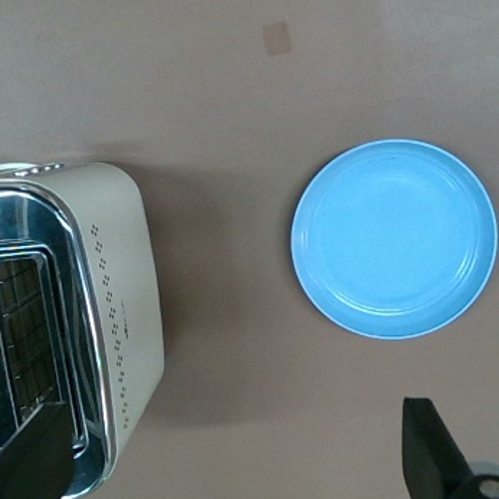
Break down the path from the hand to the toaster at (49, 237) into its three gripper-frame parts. left by 15 cm; up by 2 cm; forward by 22 cm
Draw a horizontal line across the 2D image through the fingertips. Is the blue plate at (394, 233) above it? yes
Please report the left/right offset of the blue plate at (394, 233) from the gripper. right by 13 cm
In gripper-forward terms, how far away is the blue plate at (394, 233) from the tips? 39 cm
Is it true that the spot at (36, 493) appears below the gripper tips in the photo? yes
